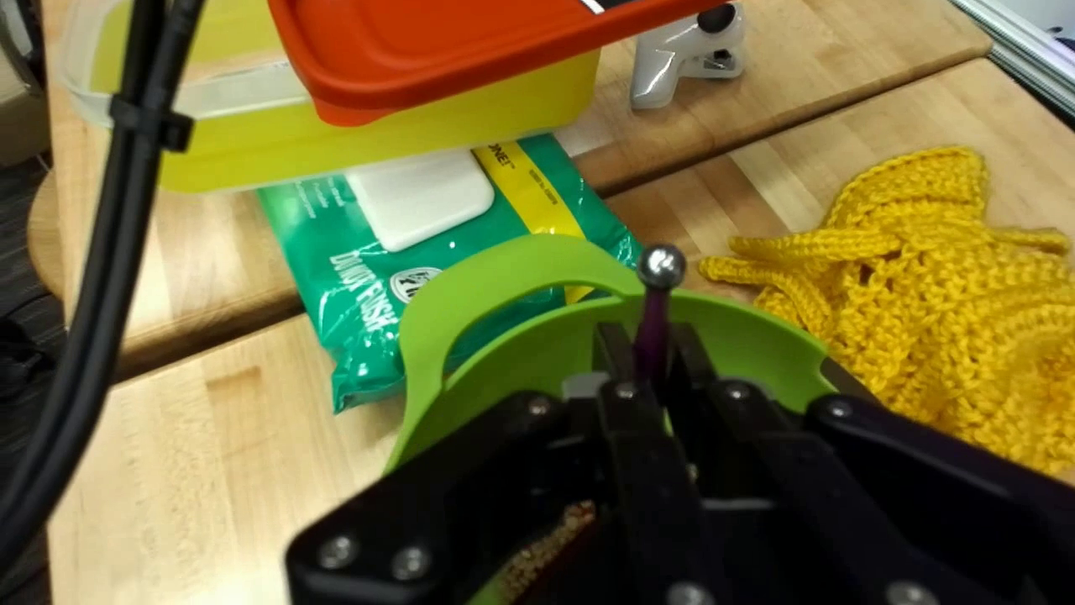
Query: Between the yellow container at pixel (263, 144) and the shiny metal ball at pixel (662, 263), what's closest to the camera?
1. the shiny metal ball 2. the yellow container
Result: 1. the shiny metal ball
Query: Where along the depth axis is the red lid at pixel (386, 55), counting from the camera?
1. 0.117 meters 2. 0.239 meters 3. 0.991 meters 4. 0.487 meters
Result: 2. 0.239 meters
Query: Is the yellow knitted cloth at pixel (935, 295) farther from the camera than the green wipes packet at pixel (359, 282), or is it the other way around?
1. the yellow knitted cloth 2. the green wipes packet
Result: 2. the green wipes packet
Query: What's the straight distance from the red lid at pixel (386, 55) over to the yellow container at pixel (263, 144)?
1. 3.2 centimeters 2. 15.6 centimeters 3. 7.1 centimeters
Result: 3. 7.1 centimeters
